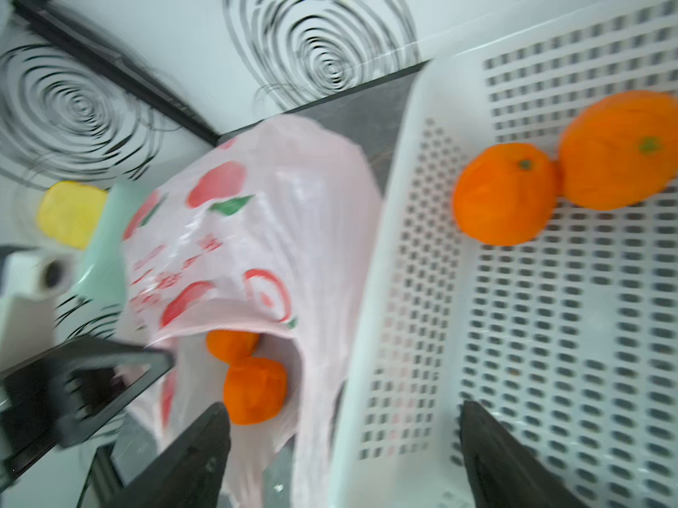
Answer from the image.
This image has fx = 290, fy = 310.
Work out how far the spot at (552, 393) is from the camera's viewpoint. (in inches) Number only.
8.2
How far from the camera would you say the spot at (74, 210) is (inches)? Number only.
20.4
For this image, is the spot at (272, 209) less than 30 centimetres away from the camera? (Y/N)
Y
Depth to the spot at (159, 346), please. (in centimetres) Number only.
24.0
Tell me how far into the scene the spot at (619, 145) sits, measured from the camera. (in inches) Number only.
6.6
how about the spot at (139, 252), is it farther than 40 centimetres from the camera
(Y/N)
N
